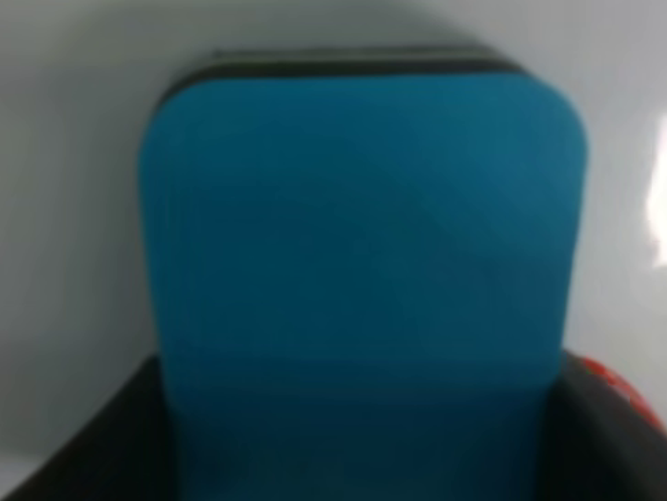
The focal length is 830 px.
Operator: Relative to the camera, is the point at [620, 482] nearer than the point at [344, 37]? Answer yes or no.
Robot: yes
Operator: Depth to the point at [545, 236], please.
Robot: 9.3 centimeters
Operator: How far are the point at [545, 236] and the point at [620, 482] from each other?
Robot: 2.6 centimeters
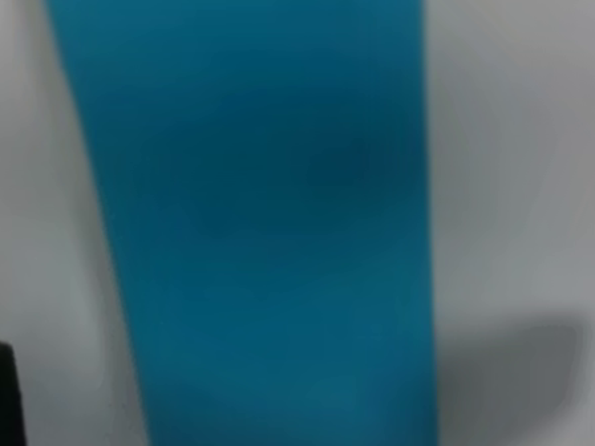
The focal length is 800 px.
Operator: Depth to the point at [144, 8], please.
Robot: 10.8 centimeters
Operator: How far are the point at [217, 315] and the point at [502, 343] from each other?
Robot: 4.4 centimeters
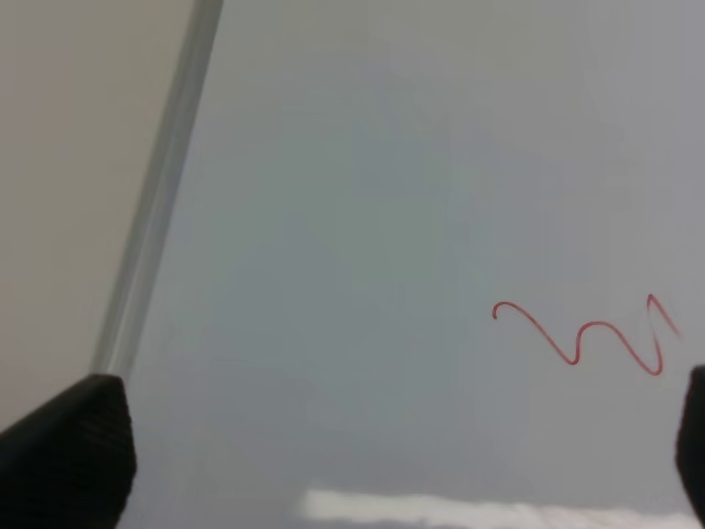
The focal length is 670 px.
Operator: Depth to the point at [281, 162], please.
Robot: 44.6 centimeters
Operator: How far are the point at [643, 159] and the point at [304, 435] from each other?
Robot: 30.7 centimeters
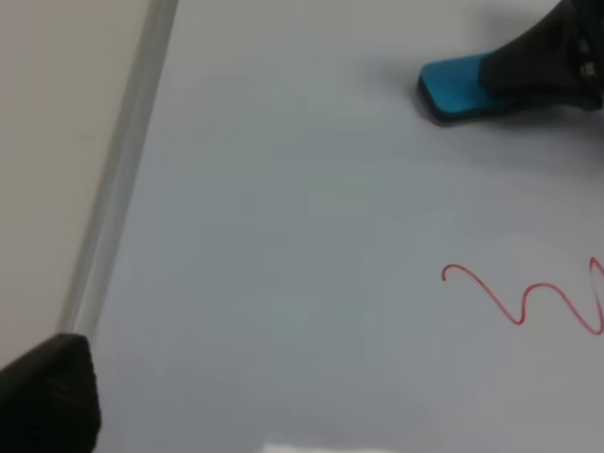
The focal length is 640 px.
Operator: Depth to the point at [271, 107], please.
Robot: 46.1 centimeters
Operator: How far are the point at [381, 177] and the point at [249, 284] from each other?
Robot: 12.1 centimeters
